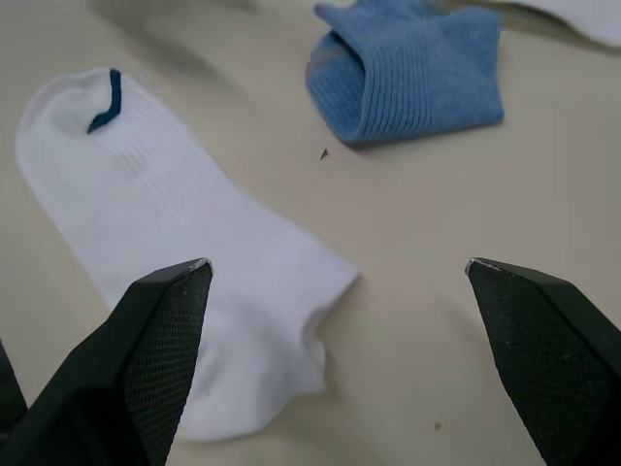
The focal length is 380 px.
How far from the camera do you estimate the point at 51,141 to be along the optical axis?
20.8cm

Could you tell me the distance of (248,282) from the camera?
16.0cm

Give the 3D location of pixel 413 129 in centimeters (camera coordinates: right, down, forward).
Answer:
(5.1, -5.0, 18.9)

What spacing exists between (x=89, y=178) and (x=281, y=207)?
0.333 ft

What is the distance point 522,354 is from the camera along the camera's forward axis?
79 millimetres

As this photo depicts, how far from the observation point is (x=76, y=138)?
0.207m

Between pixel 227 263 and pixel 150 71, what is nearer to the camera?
pixel 227 263

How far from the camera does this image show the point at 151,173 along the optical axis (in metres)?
0.193

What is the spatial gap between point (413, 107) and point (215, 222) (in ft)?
0.368

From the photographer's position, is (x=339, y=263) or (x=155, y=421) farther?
(x=339, y=263)

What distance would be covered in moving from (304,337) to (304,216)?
0.184 ft

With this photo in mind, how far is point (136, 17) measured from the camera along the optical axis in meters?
0.257

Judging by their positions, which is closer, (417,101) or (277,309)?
(277,309)

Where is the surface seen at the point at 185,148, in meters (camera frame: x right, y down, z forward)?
(-0.065, -0.043, 0.199)

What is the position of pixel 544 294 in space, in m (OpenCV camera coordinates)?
(0.045, 0.012, 0.072)

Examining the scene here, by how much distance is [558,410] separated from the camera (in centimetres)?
6.8

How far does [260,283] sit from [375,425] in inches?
2.70

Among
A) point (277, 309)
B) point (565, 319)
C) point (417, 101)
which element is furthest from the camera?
point (417, 101)

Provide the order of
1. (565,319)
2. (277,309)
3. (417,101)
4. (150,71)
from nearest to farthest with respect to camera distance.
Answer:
(565,319) → (277,309) → (417,101) → (150,71)

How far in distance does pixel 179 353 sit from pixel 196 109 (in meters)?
0.169

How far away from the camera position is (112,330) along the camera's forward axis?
0.064 meters

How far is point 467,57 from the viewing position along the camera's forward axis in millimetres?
209

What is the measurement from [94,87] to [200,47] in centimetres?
6.8
